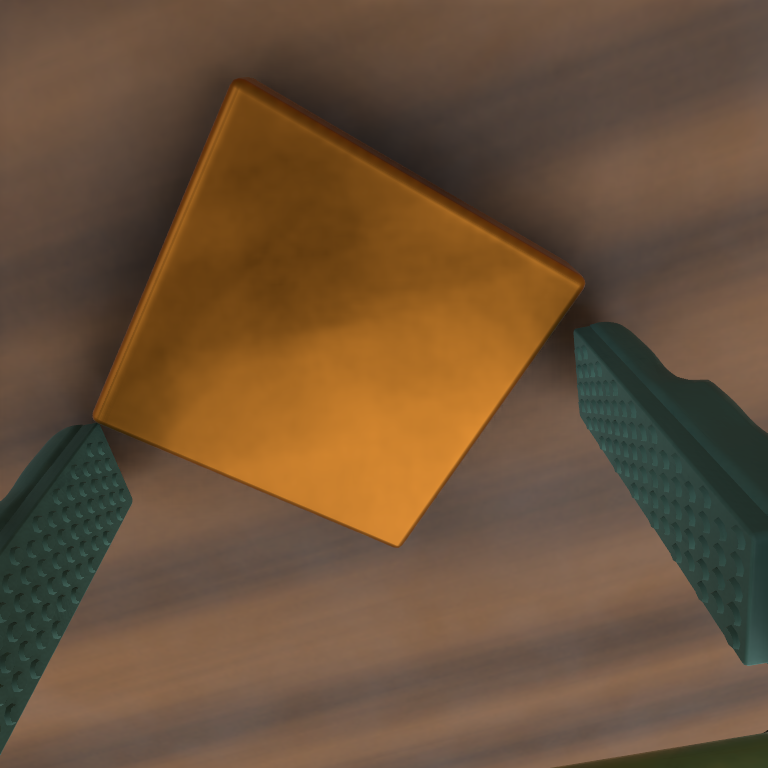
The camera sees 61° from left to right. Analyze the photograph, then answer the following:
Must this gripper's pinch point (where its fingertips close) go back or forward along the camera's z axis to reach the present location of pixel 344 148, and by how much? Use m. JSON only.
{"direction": "back", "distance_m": 0.030}

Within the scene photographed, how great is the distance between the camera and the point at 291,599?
0.179m

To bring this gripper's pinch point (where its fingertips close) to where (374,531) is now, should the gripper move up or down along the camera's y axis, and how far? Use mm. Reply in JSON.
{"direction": "down", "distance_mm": 27}

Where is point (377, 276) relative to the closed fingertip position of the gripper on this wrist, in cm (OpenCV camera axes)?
(0.8, -2.9, -2.0)

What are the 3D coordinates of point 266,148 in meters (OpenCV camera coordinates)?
(-0.021, -0.041, 0.115)

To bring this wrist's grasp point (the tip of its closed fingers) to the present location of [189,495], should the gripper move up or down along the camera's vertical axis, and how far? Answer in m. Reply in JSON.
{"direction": "down", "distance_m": 0.020}

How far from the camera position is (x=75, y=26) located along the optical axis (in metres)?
0.118

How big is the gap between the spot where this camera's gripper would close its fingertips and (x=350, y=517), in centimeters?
2.3

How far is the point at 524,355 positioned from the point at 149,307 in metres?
0.075

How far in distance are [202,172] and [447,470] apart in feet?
0.260

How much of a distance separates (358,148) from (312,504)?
7.7cm

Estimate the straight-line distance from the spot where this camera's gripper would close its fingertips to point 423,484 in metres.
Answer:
0.023

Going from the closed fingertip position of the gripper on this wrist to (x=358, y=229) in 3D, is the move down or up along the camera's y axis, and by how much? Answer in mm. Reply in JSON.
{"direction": "up", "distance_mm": 37}

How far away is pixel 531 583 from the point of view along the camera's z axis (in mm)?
179

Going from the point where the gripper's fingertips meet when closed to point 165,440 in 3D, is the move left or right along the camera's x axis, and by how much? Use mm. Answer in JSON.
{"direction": "left", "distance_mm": 38}

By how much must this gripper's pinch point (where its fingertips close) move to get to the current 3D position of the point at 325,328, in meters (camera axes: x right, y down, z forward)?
(-0.002, -0.019, -0.016)

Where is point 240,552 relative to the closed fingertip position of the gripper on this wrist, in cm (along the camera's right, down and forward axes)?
(-2.8, 3.6, 2.5)

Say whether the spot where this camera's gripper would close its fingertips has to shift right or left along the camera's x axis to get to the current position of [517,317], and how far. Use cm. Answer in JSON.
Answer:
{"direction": "right", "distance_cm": 3.6}

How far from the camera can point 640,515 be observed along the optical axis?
0.560 feet

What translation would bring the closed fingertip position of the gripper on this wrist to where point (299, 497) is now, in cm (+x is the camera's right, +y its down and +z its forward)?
(-1.0, 1.8, 0.2)
